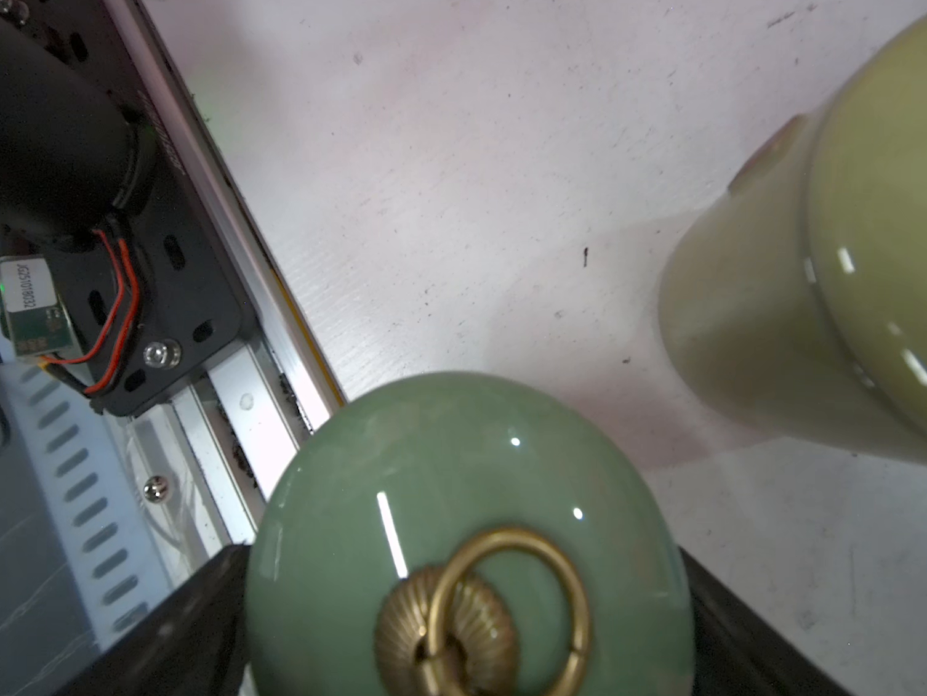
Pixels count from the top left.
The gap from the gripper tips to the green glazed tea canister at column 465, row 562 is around 0.041m.
